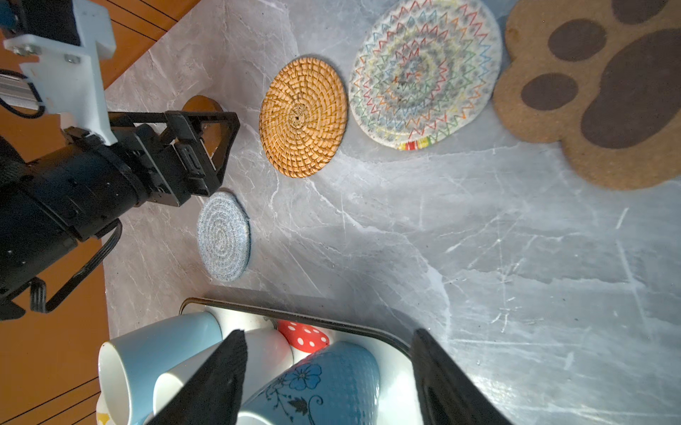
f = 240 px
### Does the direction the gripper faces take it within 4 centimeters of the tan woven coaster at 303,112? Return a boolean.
false

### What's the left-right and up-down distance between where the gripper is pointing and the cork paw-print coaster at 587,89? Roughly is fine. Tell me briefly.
Adjust 14 centimeters right and 8 centimeters up.

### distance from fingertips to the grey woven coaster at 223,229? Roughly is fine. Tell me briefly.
I'd put it at 26 centimeters.

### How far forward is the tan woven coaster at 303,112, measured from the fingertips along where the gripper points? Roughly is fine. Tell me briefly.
Roughly 18 centimeters.

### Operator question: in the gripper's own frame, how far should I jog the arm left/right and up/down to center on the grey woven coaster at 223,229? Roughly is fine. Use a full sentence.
It's 14 centimeters left and 8 centimeters down in the gripper's frame.

